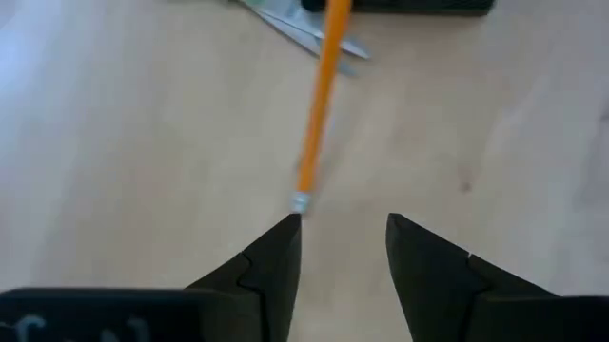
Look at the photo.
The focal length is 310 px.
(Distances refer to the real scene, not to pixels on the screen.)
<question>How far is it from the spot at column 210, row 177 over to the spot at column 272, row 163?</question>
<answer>3.9 centimeters</answer>
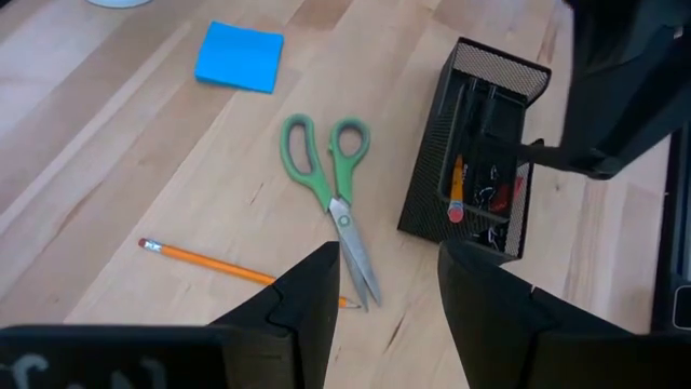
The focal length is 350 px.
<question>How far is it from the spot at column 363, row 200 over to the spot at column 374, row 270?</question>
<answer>6.7 centimeters</answer>
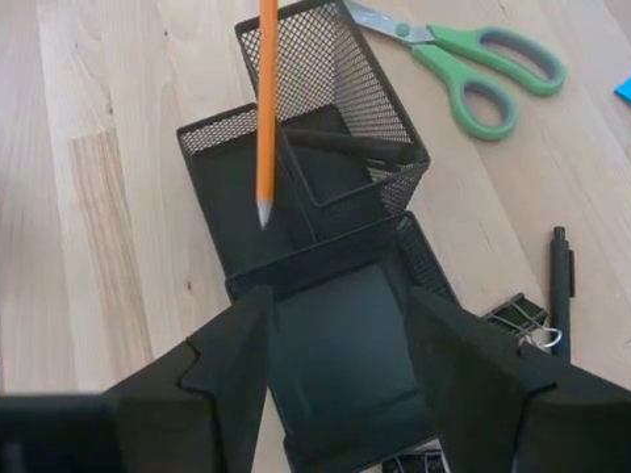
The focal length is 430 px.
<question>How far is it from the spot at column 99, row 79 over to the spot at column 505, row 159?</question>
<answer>29.9 centimeters</answer>
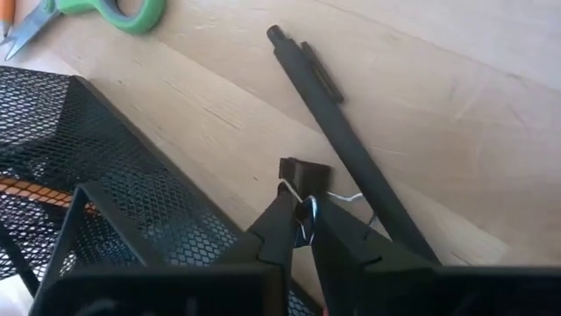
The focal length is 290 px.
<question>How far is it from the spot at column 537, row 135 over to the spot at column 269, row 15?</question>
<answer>10.7 centimeters</answer>
